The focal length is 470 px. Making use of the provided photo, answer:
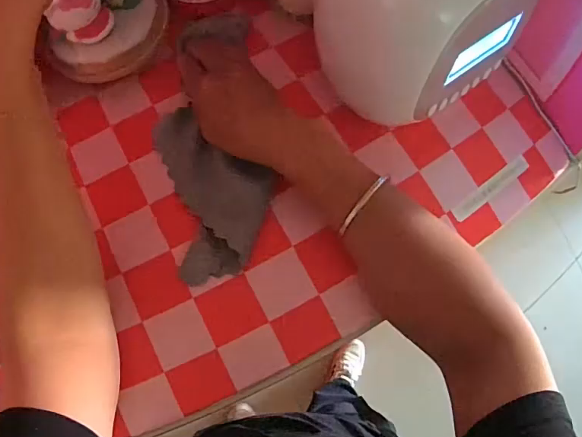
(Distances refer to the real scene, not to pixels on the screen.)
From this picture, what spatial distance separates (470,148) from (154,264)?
305mm

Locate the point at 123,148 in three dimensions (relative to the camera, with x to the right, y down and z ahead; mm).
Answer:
(-148, -63, 399)

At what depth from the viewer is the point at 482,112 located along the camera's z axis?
1.426 ft

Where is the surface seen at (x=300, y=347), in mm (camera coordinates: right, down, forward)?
(12, 99, 360)

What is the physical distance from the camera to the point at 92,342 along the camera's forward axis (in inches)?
11.26

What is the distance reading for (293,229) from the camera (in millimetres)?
387

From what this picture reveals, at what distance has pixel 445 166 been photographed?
415 millimetres

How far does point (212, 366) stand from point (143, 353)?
0.057 m

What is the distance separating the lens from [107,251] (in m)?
0.369

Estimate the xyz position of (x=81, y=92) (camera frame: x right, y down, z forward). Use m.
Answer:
(-0.199, -0.123, 0.412)

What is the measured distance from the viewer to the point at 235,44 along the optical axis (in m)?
0.410

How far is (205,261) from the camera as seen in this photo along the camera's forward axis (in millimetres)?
371

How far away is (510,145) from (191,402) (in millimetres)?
366

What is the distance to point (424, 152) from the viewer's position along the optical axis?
418 millimetres

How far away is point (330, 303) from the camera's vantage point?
1.219 ft
